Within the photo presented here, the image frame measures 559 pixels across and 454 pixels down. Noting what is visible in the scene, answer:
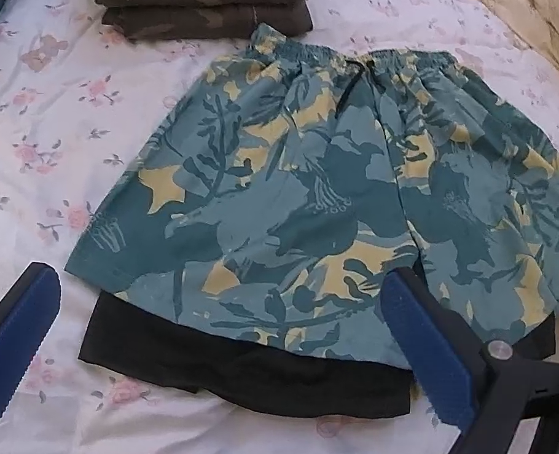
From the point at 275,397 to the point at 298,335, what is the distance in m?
0.046

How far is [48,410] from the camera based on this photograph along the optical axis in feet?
0.667

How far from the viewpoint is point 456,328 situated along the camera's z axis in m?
0.085

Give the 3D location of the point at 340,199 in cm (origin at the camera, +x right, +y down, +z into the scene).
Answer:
(5.2, -2.2, 31.9)

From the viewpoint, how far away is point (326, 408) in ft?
0.770

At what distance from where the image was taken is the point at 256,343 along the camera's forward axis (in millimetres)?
251

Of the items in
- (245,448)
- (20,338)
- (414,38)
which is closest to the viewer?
(20,338)

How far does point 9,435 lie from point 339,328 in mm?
243

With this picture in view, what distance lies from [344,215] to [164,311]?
0.522ft

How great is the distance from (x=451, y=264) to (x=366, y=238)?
0.269 ft

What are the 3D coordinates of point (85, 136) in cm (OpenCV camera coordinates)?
(-18.7, -8.4, 32.5)

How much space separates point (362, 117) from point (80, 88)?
1.012 ft

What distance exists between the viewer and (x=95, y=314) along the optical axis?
23.9 cm

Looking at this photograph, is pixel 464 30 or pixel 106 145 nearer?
pixel 106 145

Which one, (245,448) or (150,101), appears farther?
(150,101)

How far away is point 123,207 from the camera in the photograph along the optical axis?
28.8cm

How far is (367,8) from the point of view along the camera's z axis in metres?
0.514

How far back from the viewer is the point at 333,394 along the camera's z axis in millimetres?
239

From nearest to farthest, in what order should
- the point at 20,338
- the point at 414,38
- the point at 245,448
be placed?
the point at 20,338
the point at 245,448
the point at 414,38

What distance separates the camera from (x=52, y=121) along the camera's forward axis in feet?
1.066

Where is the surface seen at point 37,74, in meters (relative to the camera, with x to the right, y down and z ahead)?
(-0.282, -0.173, 0.352)

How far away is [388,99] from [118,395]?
0.377m

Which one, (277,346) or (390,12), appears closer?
(277,346)
